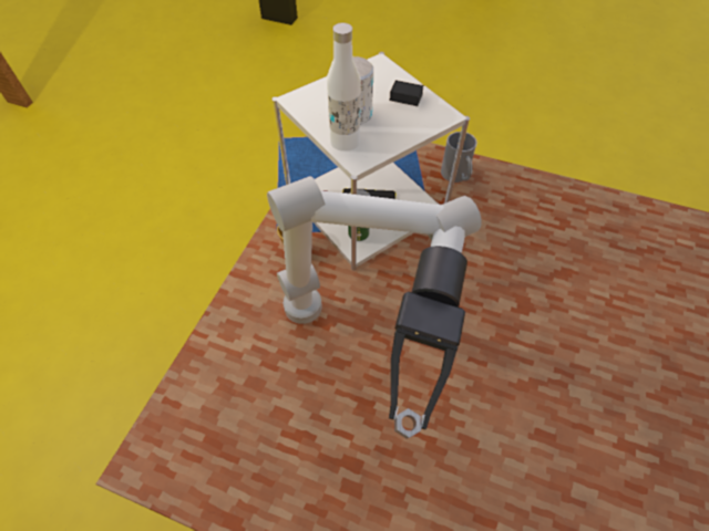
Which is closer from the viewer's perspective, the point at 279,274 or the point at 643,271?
the point at 279,274

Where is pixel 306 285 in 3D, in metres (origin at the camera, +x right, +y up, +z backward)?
(-0.097, -0.041, -0.983)

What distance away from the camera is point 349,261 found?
116.4cm

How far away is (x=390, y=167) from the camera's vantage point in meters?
1.334

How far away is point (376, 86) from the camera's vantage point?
3.504ft

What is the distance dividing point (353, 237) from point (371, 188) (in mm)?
280

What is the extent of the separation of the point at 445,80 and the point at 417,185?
168.5cm

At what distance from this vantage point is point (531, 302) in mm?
1111

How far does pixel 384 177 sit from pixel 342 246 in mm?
256

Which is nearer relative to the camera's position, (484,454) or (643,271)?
(484,454)

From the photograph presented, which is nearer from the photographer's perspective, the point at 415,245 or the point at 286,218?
the point at 286,218

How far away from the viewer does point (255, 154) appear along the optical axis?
7.817 feet

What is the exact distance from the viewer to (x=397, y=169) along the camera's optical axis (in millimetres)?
1330

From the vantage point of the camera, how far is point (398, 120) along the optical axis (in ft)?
3.296

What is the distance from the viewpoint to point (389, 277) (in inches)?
45.27

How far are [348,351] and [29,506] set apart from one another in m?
1.218

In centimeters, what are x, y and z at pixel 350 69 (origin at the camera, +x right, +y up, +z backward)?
(-0.7, 33.2, -82.2)
